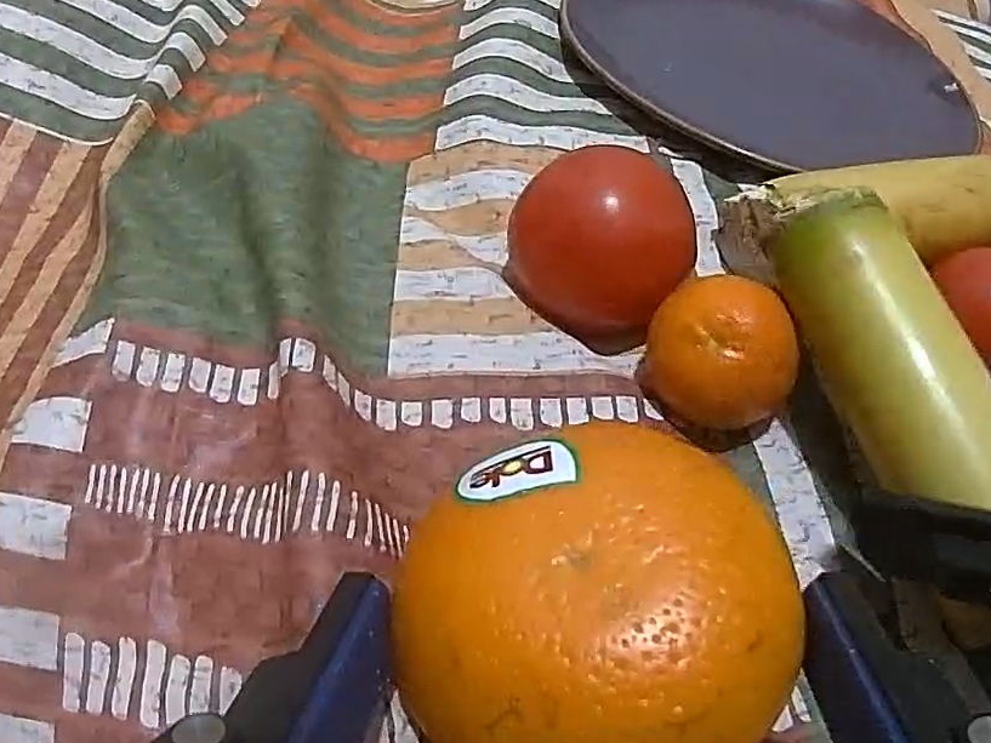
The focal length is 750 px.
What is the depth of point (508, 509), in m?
0.106
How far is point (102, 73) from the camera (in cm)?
22.2
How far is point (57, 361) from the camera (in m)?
0.147
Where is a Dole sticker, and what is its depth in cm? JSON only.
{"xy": [518, 472], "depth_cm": 11.2}
